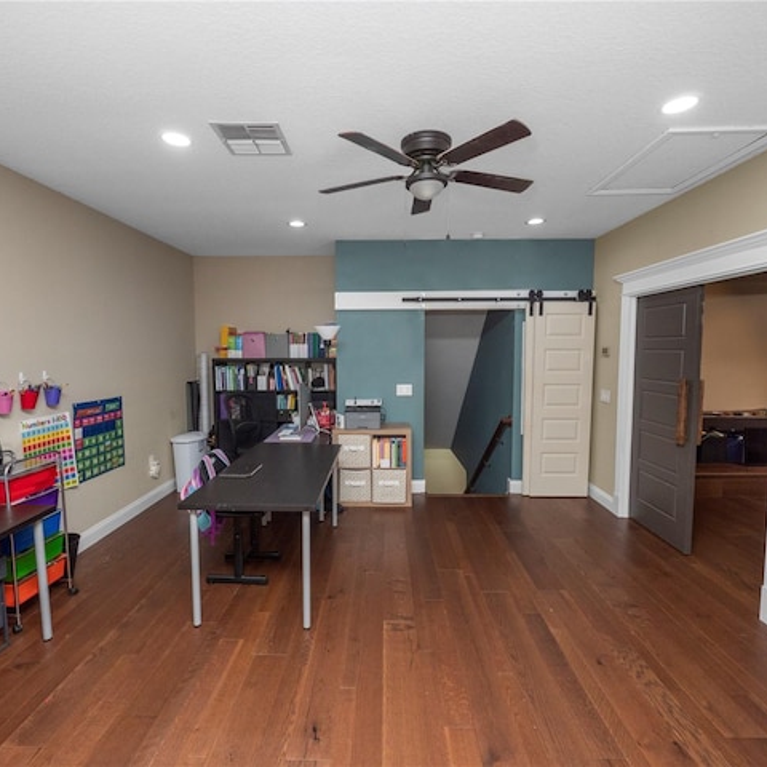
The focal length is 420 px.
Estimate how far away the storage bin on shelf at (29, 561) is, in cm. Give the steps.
Opposite edges: (0, 549), (65, 549)
Real span ≈ 38.1 cm
Span in the image = 65 - 0 = 65 px
Distance = focal length · real span / span in the image = 420 · 38.1 / 65 = 246.2 cm
